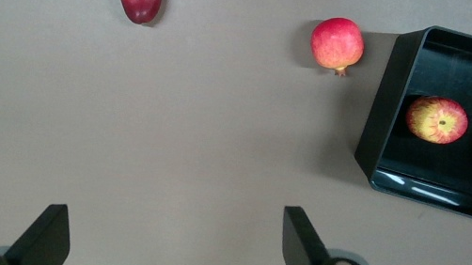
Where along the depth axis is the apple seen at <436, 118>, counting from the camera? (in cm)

About 53 centimetres from the camera.

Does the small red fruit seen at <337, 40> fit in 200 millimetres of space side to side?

yes

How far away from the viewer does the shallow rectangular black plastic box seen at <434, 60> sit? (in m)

0.58 metres.

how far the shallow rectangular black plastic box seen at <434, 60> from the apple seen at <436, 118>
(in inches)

roughly 4 inches

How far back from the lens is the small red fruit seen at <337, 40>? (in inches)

It's 21 inches away.

